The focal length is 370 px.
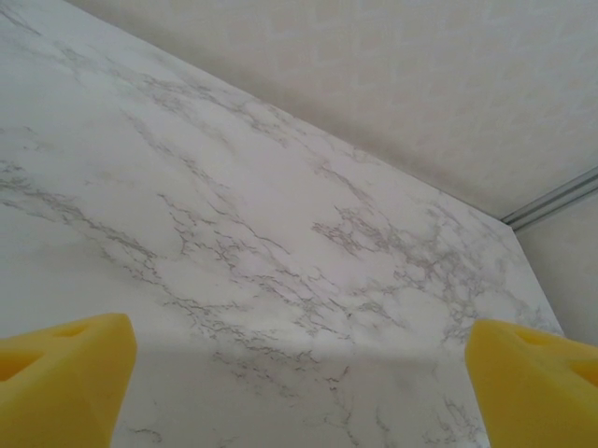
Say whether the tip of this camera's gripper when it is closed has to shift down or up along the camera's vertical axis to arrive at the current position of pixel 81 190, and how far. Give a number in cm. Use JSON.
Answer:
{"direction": "up", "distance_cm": 5.1}

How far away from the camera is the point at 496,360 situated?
8.1 centimetres

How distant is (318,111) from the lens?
0.483 m

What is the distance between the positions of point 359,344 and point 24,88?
1.089 ft

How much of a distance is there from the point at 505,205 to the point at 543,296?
0.635 feet

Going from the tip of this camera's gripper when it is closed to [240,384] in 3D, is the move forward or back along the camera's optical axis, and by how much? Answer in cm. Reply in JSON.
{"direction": "forward", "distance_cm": 14.8}

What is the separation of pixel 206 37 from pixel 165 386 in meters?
0.338

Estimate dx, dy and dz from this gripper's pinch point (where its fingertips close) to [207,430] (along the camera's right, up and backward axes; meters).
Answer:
(-0.055, -0.095, -0.122)

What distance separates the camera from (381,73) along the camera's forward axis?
44.4cm

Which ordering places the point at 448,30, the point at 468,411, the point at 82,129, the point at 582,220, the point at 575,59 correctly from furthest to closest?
1. the point at 582,220
2. the point at 575,59
3. the point at 448,30
4. the point at 468,411
5. the point at 82,129

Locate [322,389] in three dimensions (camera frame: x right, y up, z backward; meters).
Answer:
(0.019, -0.129, -0.280)

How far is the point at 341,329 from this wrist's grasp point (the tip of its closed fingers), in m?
0.241

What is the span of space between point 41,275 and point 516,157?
67.8cm

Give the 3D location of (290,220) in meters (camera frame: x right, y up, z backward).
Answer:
(-0.007, 0.002, -0.357)

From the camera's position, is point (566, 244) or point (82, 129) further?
point (566, 244)

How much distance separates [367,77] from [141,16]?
0.845 feet

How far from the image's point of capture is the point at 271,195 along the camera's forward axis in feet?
1.180

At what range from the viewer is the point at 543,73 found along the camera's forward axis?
46.9cm

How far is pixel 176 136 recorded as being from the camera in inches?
12.77

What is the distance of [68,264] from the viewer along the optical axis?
0.218 m

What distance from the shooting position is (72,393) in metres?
0.071

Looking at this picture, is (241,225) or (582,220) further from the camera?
(582,220)

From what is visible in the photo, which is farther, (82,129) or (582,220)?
(582,220)

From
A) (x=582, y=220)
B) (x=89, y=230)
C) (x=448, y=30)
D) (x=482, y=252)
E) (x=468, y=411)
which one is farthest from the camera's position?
(x=582, y=220)

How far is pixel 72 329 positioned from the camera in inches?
3.18

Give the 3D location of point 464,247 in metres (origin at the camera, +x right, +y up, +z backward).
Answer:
(0.260, -0.040, -0.568)

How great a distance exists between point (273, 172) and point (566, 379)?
335 mm
